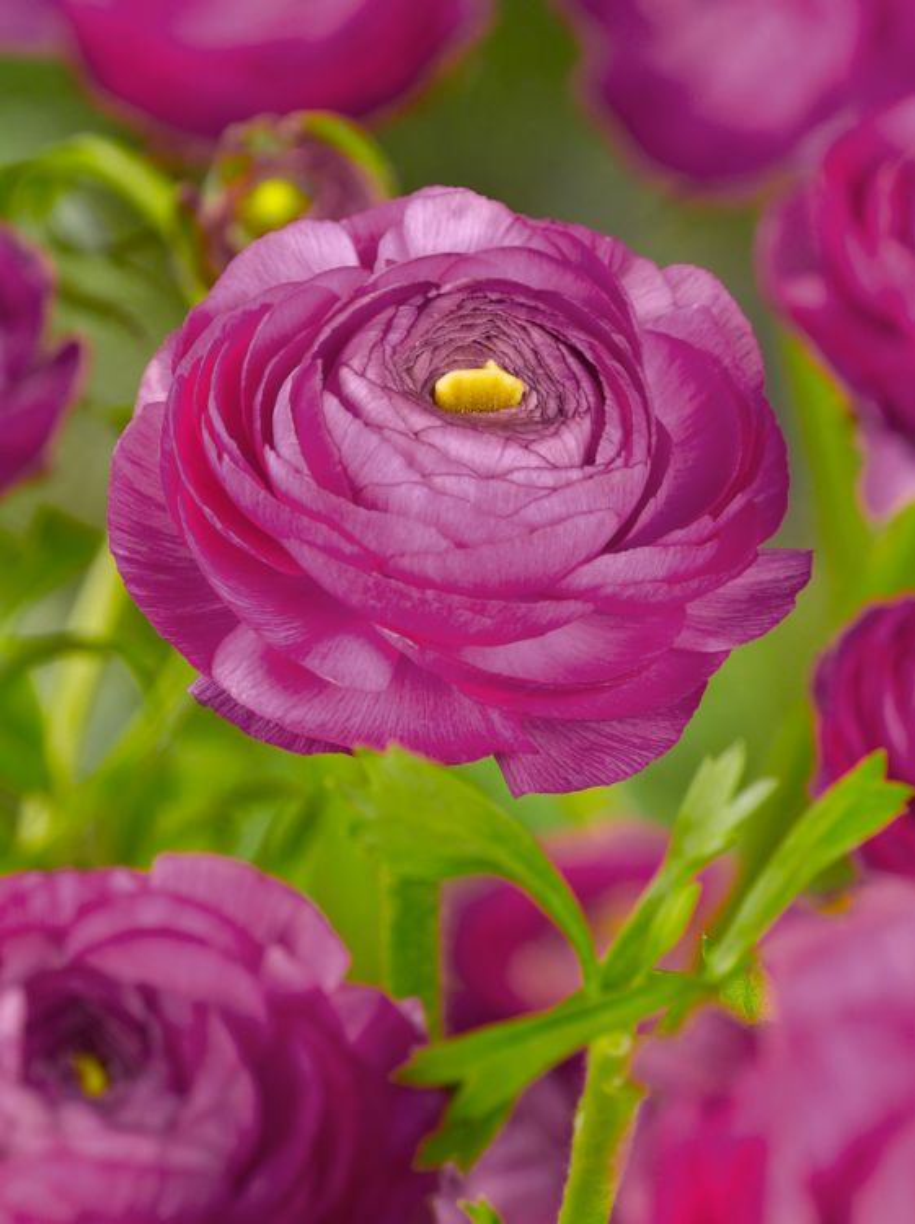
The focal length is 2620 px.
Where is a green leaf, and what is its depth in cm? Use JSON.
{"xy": [526, 1058], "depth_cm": 32.1}
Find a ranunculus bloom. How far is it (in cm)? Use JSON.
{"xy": [457, 492], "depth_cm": 28.7}
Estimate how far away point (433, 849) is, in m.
0.312
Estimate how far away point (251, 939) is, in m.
0.335
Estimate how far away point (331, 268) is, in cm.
30.1
